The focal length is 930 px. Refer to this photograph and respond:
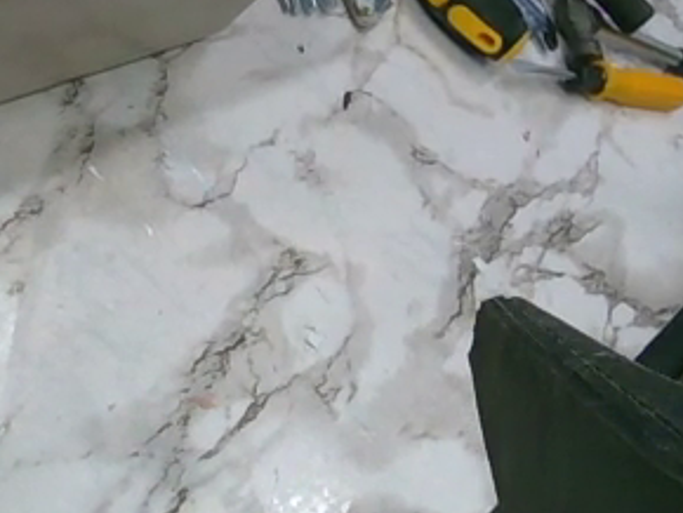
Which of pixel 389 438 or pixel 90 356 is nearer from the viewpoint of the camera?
pixel 90 356

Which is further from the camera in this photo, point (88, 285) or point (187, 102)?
point (187, 102)

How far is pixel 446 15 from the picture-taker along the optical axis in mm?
425

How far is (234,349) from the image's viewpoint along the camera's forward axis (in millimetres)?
306

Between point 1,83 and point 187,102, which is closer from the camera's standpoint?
point 1,83

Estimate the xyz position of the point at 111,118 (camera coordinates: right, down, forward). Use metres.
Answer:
(-0.080, -0.048, 0.313)

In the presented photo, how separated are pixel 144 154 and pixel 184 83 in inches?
1.45

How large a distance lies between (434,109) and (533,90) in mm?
71

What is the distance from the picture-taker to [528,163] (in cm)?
43.0

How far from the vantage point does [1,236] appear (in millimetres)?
274

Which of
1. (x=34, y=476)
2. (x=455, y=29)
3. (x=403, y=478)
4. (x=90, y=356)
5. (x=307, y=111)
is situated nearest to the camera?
(x=34, y=476)

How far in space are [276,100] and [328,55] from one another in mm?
40

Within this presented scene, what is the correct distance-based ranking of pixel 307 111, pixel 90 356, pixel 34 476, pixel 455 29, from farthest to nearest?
pixel 455 29, pixel 307 111, pixel 90 356, pixel 34 476

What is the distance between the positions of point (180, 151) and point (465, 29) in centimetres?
16.6

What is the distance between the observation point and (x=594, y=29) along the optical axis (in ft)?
1.583

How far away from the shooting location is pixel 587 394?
10.5 centimetres

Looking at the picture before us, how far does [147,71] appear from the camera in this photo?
1.078ft

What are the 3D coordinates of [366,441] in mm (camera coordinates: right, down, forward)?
(8, 63, 322)

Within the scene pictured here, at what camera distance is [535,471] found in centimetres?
12.3

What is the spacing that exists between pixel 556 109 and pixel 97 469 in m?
0.293

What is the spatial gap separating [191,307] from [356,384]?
67 mm

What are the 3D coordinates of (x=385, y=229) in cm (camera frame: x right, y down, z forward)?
(1.6, -1.1, 36.5)

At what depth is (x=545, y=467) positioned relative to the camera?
0.389ft
